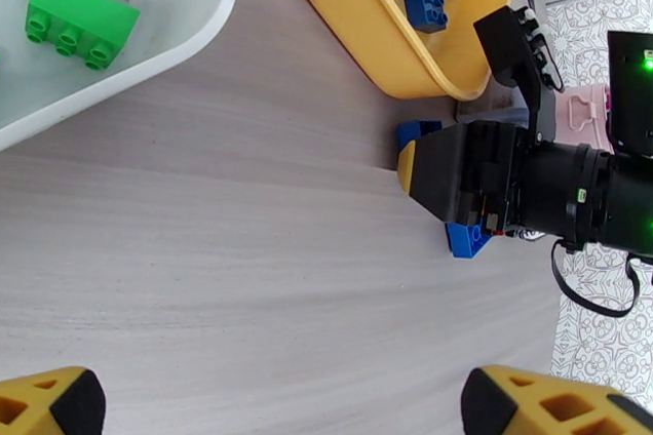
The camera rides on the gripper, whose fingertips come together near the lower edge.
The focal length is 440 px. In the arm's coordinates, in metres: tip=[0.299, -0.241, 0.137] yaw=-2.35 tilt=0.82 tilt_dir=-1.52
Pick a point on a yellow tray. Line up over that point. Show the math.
Yellow tray: pixel (358, 15)
Spot straight below the gripper: (116, 315)
Error right in the picture ≈ 0.120 m
Error up in the picture ≈ 0.168 m
Picture right, in the arm's axes = (cos(yaw), sin(yaw)) = (cos(-2.35), sin(-2.35)) = (-0.703, -0.711)
Picture up, in the arm's axes = (-sin(yaw), cos(yaw)) = (0.711, -0.703)
Move = error right × picture right + error up × picture up = 0.120 × (-0.703, -0.711) + 0.168 × (0.711, -0.703) = (0.035, -0.203) m
Target = tip + move = (0.299, -0.241) + (0.035, -0.203) = (0.334, -0.444) m
Length of the move = √(0.035² + (-0.203)²) = 0.206 m
Already lined up (within 0.02 m)? 0.206 ≥ 0.02, so no
